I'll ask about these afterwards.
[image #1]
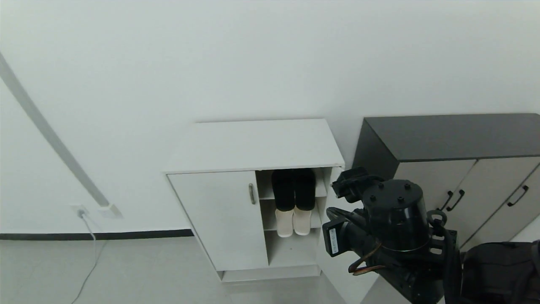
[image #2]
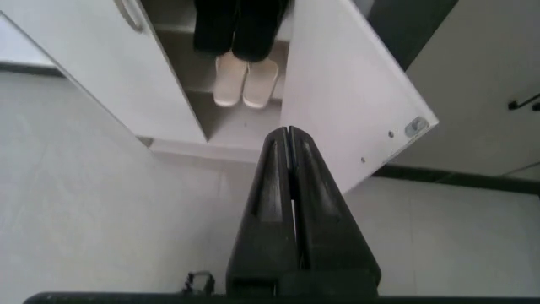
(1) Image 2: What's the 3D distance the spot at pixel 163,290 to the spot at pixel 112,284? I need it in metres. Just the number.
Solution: 0.142
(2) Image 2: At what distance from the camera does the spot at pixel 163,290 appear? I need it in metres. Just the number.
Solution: 0.742
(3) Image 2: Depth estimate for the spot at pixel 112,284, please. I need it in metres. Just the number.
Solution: 0.749
